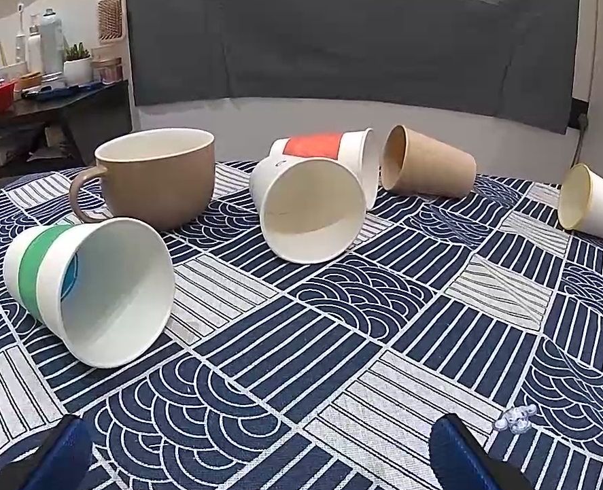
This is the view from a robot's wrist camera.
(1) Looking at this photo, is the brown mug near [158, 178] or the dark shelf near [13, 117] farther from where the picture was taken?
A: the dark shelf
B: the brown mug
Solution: A
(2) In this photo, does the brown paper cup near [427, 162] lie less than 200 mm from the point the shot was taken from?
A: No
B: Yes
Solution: A
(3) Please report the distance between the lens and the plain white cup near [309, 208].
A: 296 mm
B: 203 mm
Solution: A
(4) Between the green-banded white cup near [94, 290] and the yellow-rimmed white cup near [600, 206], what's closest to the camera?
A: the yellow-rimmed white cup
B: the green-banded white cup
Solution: B
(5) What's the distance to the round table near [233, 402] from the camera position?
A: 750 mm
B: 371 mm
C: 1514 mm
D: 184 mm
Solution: D
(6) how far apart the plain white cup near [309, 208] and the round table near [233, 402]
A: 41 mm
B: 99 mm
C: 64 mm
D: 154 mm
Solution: D
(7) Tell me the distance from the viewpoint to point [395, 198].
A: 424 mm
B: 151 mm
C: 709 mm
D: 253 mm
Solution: A
